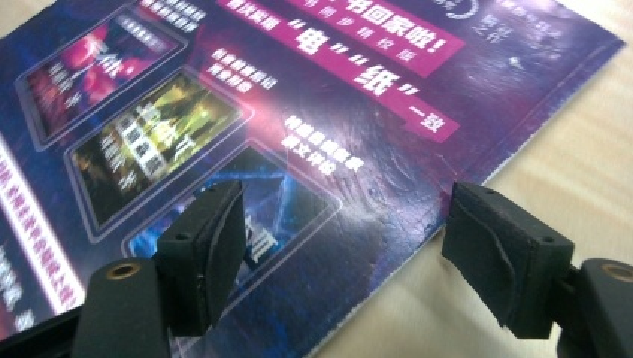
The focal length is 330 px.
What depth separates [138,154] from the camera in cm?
12.6

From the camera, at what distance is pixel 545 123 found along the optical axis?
11.9cm

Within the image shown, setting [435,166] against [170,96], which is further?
[170,96]

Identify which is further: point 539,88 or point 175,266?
point 539,88

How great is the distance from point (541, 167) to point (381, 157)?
0.184 ft

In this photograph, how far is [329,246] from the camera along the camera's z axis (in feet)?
0.353

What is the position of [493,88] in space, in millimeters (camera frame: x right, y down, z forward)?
(69, -35, 126)

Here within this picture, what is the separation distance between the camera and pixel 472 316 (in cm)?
10.0

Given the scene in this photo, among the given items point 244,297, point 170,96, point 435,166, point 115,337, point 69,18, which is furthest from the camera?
point 69,18

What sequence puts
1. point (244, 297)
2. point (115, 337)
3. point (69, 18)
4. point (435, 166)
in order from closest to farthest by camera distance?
1. point (115, 337)
2. point (244, 297)
3. point (435, 166)
4. point (69, 18)

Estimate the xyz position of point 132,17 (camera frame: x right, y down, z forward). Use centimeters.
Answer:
(-8.9, -7.8, 15.6)

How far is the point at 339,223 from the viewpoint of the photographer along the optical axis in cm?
11.0

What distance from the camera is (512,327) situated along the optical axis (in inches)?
2.58

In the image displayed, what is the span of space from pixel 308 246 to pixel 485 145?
0.074 meters

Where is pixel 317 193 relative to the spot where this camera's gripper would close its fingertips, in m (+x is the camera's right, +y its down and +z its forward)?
(-0.008, -0.002, 0.002)

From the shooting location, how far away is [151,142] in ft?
0.419

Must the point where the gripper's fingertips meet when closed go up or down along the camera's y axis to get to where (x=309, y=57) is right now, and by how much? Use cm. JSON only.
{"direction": "up", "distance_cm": 5.8}

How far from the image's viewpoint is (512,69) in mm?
128

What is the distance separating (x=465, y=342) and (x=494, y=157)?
6.3 cm

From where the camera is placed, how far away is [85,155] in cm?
12.8

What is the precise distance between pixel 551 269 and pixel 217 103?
120 millimetres

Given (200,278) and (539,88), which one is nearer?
(200,278)

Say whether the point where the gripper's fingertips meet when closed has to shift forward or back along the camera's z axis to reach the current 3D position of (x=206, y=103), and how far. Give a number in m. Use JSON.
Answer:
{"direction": "forward", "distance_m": 0.020}

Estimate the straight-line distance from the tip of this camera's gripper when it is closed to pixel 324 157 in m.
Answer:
0.017

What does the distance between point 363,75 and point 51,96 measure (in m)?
0.136

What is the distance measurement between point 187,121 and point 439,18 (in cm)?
11.5

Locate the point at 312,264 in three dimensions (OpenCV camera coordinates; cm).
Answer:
(-0.1, 2.8, 10.6)
